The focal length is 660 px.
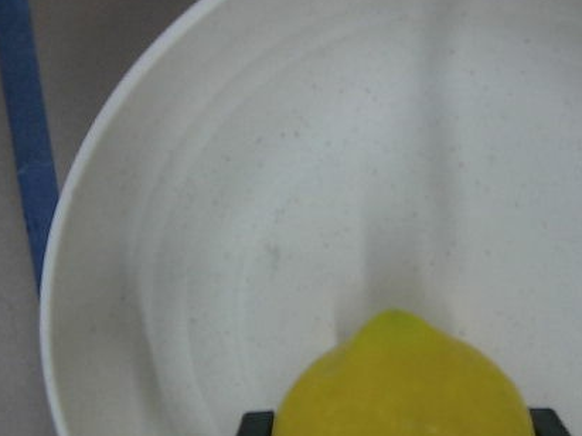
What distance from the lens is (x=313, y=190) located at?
16.6 centimetres

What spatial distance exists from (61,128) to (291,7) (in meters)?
0.07

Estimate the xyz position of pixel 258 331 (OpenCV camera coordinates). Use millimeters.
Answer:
(-8, 30, 176)

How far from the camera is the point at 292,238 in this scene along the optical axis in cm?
16.9

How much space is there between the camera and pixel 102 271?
0.16m

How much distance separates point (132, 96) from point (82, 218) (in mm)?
31

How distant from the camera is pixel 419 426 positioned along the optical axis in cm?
12.2

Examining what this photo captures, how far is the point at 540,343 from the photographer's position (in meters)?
0.17

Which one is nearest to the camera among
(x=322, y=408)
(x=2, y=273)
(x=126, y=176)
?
(x=322, y=408)

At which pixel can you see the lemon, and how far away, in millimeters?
(401, 432), 122 millimeters

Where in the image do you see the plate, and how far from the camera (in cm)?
[459, 109], 15.7 cm

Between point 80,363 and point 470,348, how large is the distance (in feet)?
0.30

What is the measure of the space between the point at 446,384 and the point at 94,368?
8.8 cm

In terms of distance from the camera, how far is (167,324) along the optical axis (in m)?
0.18

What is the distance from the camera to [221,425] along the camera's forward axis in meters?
0.18

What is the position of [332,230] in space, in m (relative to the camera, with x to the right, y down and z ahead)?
(0.011, 0.003, 0.168)

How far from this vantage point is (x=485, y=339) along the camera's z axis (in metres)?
0.17

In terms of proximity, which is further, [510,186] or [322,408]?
[510,186]
